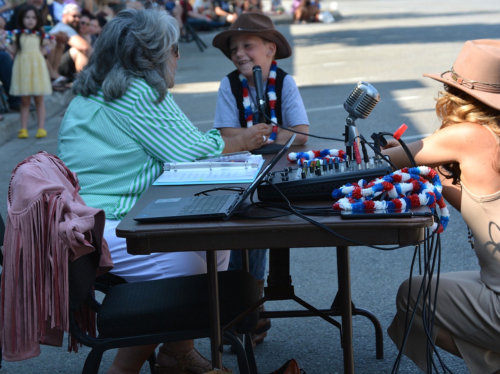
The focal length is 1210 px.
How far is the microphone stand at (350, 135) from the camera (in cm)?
423.4
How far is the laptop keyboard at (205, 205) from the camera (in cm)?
374.0
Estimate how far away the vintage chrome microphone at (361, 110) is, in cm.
401.2
